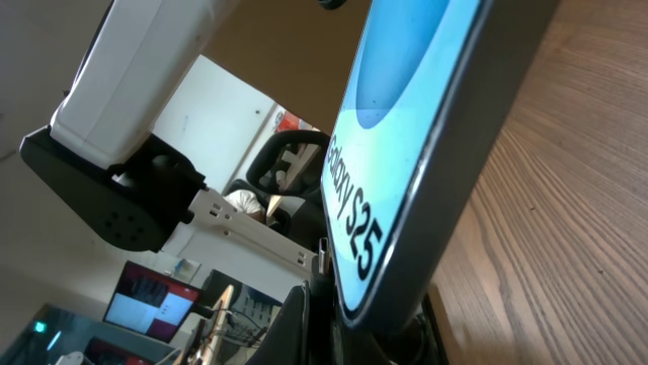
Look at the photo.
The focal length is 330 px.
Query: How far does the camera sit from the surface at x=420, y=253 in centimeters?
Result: 4.3
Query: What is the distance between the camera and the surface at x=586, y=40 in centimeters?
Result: 45.4
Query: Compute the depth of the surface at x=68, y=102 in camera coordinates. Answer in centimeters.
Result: 24.2
